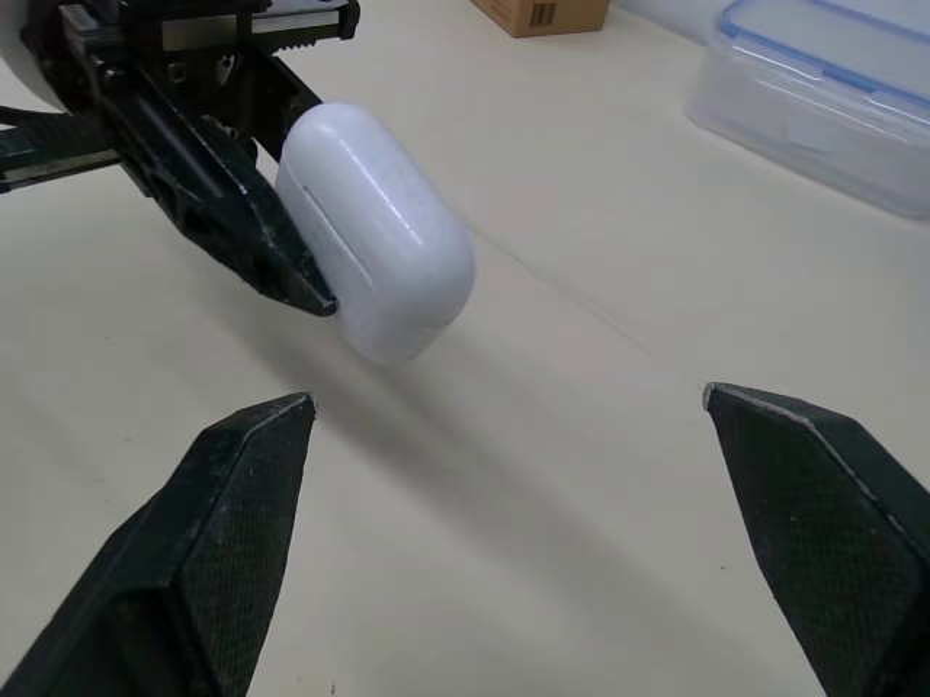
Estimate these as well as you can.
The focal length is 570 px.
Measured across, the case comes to 3.1 centimeters.
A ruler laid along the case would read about 5.7 centimeters.
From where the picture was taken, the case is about 11.7 centimeters away.
